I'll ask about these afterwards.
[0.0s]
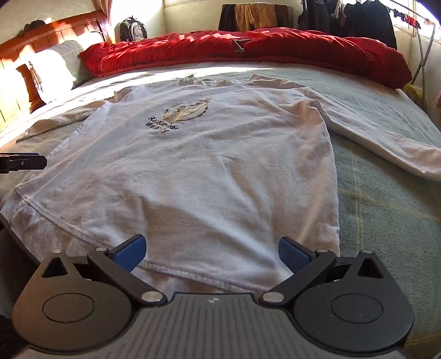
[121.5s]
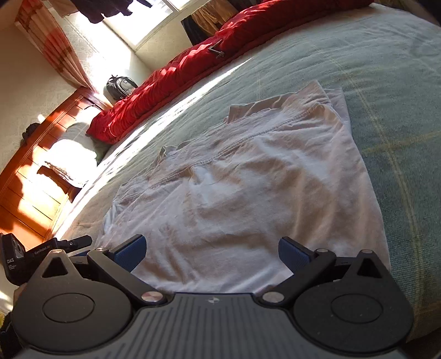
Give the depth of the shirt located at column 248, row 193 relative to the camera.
The shirt located at column 248, row 193 sits about 20.7 centimetres away.
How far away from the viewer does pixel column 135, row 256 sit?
Looks like 11.3 centimetres.
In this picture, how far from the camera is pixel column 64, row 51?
Its depth is about 109.7 centimetres.
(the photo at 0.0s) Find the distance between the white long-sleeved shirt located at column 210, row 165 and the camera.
Around 22.7 centimetres.
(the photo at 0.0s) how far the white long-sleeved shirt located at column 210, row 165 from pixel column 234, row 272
About 12.3 centimetres, straight-line.
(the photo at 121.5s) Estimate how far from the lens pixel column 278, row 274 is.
13.7 centimetres.
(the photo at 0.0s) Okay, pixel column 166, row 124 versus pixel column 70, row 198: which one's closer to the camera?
I'd say pixel column 70, row 198.
